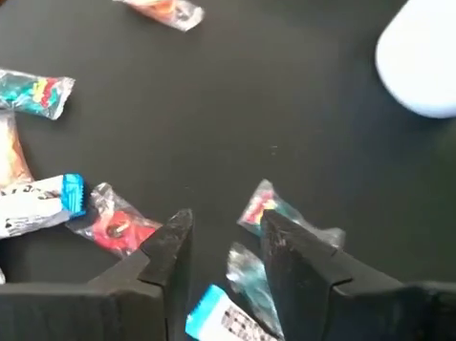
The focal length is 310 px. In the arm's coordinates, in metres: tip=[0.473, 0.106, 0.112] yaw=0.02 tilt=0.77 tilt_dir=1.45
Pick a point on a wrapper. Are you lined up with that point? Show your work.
Wrapper: pixel (8, 89)
Where the gripper would land if lowered straight down: (196, 264)
Gap right in the picture ≈ -0.143 m
Gap up in the picture ≈ 0.120 m
Picture right, in the arm's axes = (cos(yaw), sin(yaw)) = (cos(0.02), sin(0.02)) = (1.000, 0.020)
Picture up, in the arm's axes = (-sin(yaw), cos(yaw)) = (-0.020, 1.000)
Move = gap right × picture right + gap up × picture up = -0.143 × (1.000, 0.020) + 0.120 × (-0.020, 1.000) = (-0.145, 0.117) m
Goal = tip + move = (0.473, 0.106) + (-0.145, 0.117) = (0.328, 0.223) m
Length of the move = √((-0.145)² + 0.117²) = 0.186 m
Lined up (within 0.02 m)? 0.186 ≥ 0.02, so no
